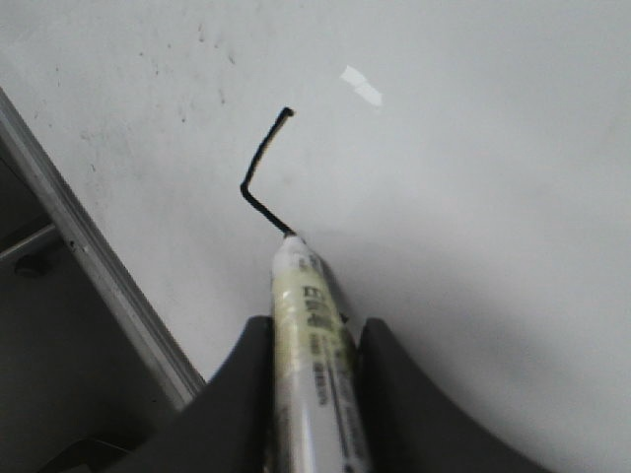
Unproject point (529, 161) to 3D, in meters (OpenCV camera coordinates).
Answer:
(0.055, -0.017, 0.127)

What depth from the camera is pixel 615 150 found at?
0.116m

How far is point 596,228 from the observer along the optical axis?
0.119m

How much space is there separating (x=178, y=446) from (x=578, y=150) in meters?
0.110

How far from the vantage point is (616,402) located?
12.0 centimetres

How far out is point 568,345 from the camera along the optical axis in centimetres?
12.5

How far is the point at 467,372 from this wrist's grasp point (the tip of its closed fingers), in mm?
49

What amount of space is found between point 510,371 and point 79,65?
0.770 feet

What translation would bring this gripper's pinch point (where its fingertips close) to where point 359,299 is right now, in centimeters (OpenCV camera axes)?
(1.3, -0.8, 4.3)

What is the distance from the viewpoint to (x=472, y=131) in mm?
134

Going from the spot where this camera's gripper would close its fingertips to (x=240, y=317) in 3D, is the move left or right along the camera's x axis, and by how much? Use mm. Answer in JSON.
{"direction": "left", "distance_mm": 32}

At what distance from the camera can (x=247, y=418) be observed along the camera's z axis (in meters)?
0.073

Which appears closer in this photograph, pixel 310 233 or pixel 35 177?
pixel 310 233

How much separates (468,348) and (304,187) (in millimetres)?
75

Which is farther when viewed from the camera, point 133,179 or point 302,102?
point 133,179

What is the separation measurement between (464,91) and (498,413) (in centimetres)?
9.0

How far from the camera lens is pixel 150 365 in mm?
214

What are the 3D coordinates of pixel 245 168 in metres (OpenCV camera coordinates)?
(-0.028, -0.022, 0.184)

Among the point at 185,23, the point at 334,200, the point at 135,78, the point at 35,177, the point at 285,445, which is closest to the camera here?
the point at 285,445

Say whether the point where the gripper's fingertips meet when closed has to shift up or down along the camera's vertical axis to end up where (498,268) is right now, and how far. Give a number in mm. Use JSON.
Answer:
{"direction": "up", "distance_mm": 20}

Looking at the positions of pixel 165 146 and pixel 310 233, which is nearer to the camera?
pixel 310 233

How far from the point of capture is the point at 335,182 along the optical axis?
162 mm

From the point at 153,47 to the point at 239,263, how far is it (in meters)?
0.101

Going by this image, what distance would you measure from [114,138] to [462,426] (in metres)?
0.208

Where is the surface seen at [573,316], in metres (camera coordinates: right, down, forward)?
(0.065, 0.023, 0.124)

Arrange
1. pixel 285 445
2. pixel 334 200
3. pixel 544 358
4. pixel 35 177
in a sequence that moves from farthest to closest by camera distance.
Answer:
pixel 35 177, pixel 334 200, pixel 544 358, pixel 285 445

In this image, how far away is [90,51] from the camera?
235 mm
